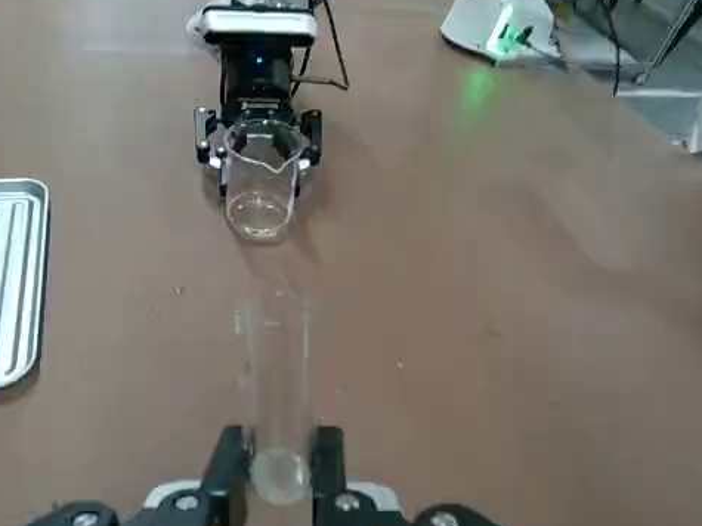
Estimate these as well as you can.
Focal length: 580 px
Camera distance of the surface at (275,352)? Round it. Don't use digits.
thirteen centimetres
How much further away from here is the surface at (442,53) than the surface at (87,121)? Round it. Don't use digits.
thirty-five centimetres
For this image, determine the depth of the surface at (56,186). Round it. Don't use digits.
fifty-nine centimetres
Please verify whether the lens is less than 32 centimetres from the surface at (309,247). (Y/N)
N
